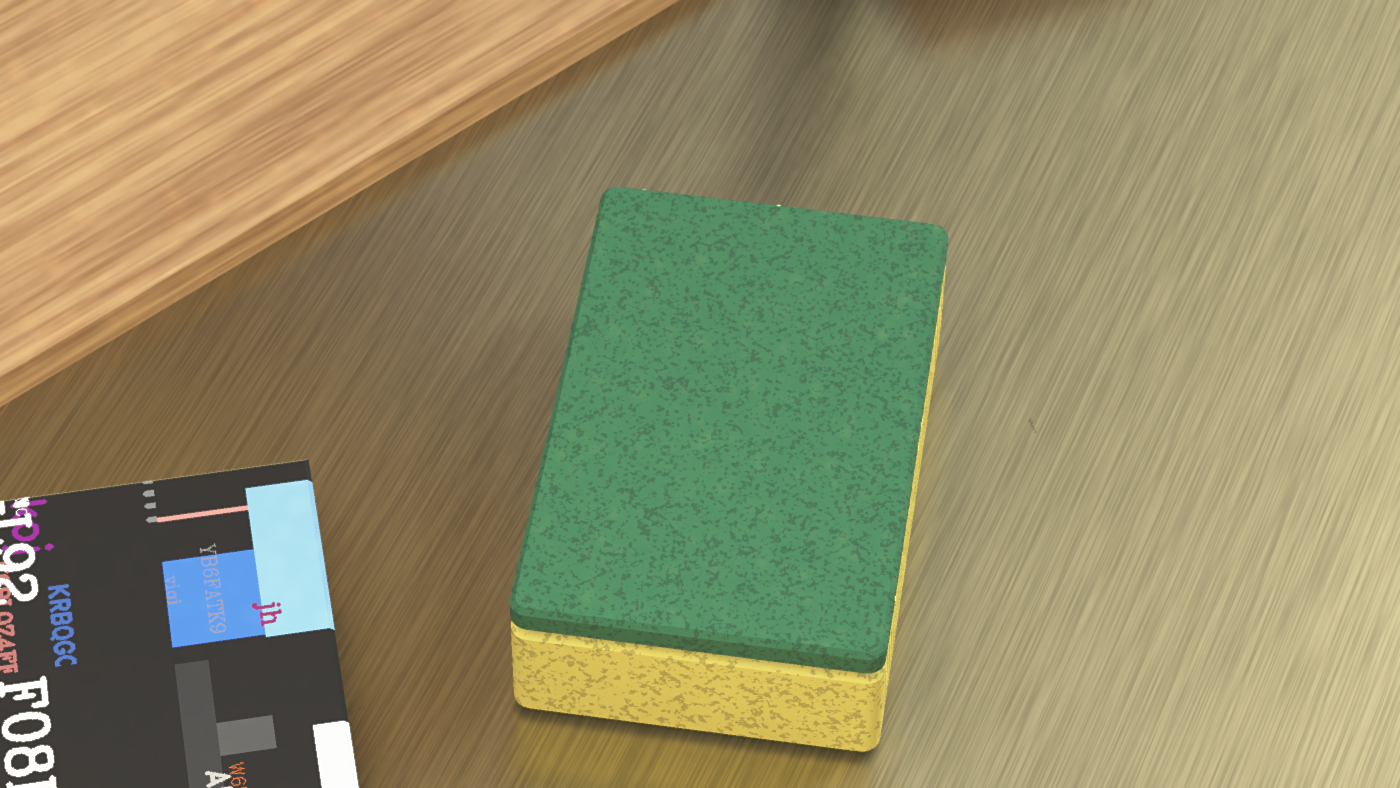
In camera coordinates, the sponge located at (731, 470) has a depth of 689 mm.
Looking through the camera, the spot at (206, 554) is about 680 mm away.
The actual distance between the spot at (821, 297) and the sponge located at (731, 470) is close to 44 mm.
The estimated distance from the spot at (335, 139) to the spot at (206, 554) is 119 mm.
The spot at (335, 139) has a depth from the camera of 769 mm.
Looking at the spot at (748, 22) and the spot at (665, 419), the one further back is the spot at (748, 22).
